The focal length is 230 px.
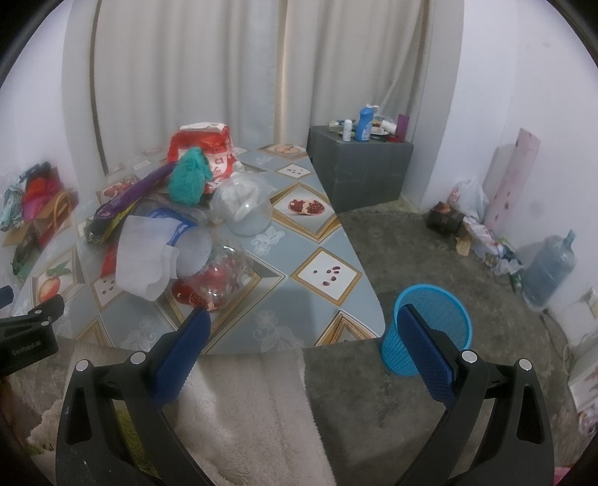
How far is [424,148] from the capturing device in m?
1.166

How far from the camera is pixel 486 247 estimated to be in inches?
38.70

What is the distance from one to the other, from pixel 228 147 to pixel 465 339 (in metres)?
0.727

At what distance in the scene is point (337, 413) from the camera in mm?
502

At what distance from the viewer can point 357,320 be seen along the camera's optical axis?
23.1 cm

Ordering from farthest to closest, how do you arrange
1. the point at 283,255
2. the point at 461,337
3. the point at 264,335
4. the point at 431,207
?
1. the point at 431,207
2. the point at 461,337
3. the point at 283,255
4. the point at 264,335

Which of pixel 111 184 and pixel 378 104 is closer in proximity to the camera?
pixel 111 184

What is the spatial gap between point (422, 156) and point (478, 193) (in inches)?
17.47

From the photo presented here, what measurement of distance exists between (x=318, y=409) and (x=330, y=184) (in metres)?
0.969

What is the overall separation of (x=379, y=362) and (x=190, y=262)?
2.066 ft

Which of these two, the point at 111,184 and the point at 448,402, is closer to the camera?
the point at 448,402

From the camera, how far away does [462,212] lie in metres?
1.169

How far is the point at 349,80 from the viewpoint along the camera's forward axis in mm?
1056

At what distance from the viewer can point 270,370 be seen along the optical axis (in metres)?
0.200

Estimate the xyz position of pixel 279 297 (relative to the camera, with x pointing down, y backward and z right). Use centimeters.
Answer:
(5.5, -24.4, -2.7)

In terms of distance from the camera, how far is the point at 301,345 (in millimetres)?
204

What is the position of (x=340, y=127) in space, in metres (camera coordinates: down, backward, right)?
(-0.613, -1.063, 0.182)

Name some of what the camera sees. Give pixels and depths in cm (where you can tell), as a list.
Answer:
- grey cabinet [363,168]: 109.8 cm
- blue mesh bin [433,323]
- water jug [549,268]
